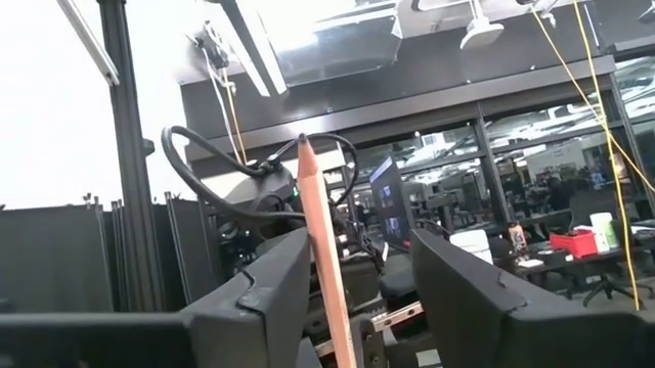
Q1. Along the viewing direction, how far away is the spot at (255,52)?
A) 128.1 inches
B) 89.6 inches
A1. A) 128.1 inches

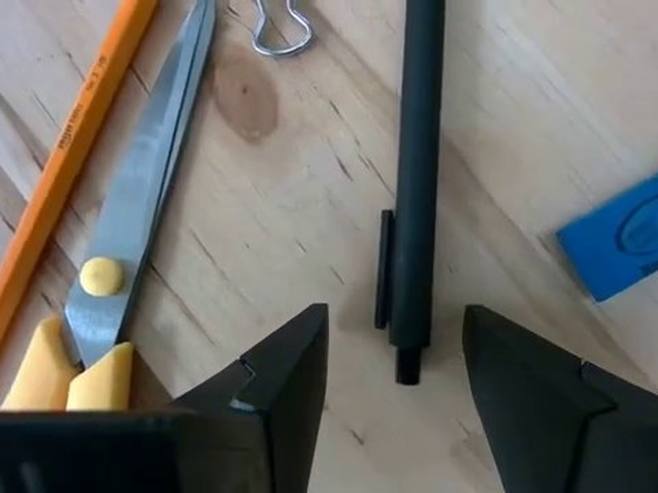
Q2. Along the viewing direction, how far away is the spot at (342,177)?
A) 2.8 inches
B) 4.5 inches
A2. B) 4.5 inches

